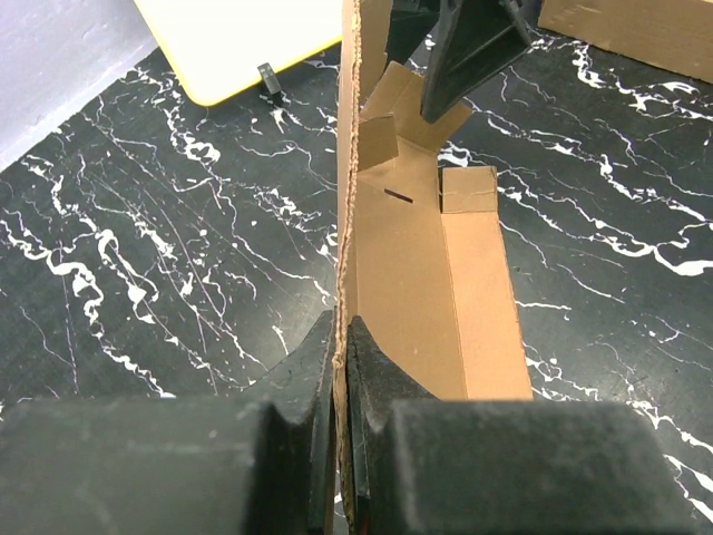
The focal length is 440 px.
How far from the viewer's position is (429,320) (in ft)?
0.976

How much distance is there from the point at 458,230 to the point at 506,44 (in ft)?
0.440

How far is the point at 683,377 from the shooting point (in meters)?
0.296

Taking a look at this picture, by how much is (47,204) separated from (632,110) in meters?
0.579

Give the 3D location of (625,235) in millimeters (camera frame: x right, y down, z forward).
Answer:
(221, -28, 344)

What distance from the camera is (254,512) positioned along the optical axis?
3.4 cm

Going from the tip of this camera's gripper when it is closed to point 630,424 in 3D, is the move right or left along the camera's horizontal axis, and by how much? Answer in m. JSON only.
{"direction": "right", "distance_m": 0.023}

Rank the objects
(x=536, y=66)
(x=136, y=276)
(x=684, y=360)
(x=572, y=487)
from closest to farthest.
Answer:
(x=572, y=487)
(x=684, y=360)
(x=136, y=276)
(x=536, y=66)

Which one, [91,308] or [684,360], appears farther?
[91,308]

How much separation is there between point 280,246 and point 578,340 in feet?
0.817

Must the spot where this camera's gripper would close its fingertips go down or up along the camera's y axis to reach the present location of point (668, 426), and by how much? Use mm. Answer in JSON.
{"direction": "down", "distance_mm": 84}

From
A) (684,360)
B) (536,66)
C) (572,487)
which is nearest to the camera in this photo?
(572,487)

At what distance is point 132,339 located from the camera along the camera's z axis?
0.370 m

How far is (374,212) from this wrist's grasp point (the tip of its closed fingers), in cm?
17.6

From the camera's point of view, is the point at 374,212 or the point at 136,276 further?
the point at 136,276

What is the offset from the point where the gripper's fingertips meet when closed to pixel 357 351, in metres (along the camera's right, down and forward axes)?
(0.004, 0.001, -0.043)

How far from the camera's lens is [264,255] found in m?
0.385

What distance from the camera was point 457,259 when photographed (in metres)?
0.336

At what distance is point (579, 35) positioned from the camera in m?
0.432

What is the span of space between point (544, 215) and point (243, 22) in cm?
34.4

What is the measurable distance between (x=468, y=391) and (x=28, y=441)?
291 mm

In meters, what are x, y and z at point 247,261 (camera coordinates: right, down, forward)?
(-0.088, -0.008, 0.385)

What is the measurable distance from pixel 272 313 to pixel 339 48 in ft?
1.023

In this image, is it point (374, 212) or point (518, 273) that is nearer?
point (374, 212)

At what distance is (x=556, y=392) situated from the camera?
0.998ft

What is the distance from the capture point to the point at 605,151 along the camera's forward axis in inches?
14.92

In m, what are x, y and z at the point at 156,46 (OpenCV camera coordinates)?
(-0.235, -0.275, 0.530)
